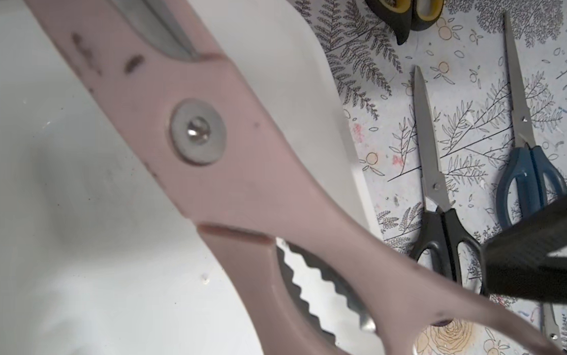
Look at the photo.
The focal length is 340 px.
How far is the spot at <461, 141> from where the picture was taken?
Around 26.5cm.
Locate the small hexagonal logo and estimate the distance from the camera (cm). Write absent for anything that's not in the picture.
absent
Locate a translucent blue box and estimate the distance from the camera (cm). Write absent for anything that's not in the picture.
absent
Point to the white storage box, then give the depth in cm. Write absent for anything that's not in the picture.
<54, 289>, 17.0cm
